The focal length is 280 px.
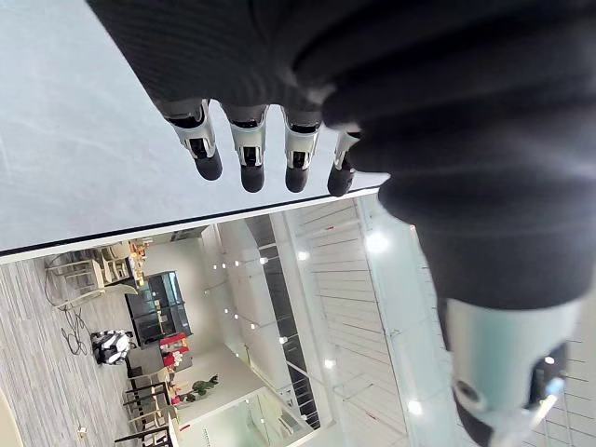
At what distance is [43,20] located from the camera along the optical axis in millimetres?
395

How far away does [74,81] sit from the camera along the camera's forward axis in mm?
407

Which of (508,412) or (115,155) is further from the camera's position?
(115,155)

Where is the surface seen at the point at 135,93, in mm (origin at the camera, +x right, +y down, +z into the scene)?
(-267, -218, 441)

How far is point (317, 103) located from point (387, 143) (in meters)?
0.029

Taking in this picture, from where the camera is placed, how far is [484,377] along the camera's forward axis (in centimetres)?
7.5

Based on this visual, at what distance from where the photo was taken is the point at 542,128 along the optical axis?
0.047 meters

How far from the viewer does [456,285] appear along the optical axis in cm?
6.6

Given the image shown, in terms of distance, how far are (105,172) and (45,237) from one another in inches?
4.54

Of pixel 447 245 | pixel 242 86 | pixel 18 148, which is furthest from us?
pixel 18 148

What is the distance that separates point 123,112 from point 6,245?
0.239 meters

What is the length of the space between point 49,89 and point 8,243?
21.8 cm

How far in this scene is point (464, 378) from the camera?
0.080m

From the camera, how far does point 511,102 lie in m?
0.046

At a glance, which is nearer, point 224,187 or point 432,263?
point 432,263

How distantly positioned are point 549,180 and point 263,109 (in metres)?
0.101

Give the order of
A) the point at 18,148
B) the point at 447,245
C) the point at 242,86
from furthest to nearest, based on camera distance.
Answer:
the point at 18,148, the point at 242,86, the point at 447,245

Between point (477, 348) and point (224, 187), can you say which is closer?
point (477, 348)

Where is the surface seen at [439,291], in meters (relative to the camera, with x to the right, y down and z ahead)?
(0.035, 0.016, 0.075)

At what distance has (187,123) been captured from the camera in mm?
123

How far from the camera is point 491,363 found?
7.2 centimetres

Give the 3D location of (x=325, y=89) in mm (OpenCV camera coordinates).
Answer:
(4, -33, 65)
